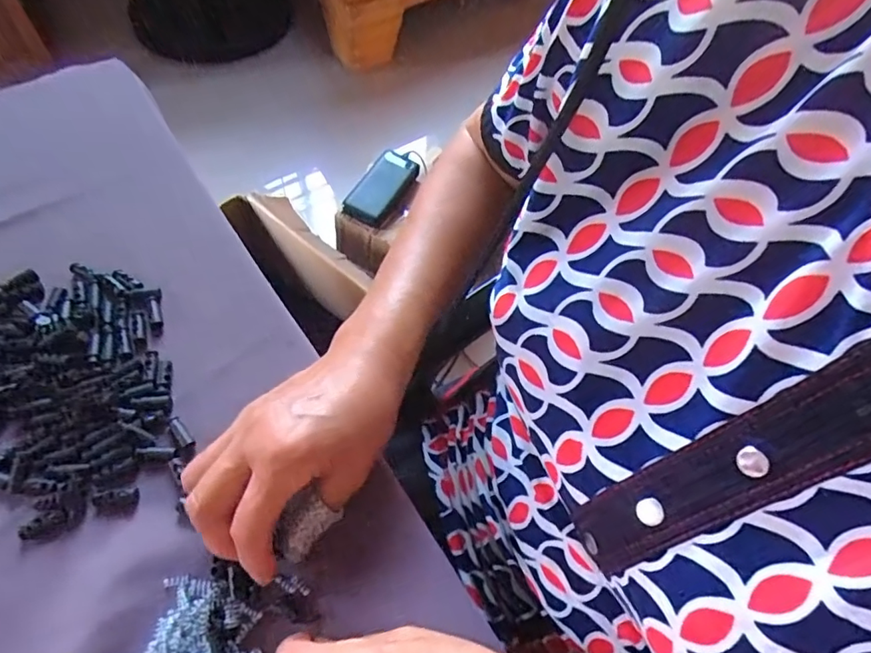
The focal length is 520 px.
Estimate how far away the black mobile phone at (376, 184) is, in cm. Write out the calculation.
Opposite edges: (407, 155), (356, 220)
True span across the line of sight ≈ 14.3 cm
Apparent span = sqrt((407 - 356)^2 + (220 - 155)^2) = 83 px
Distance from the camera = focal length * true span / apparent span = 520 * 14.3 / 83 = 89.6 cm
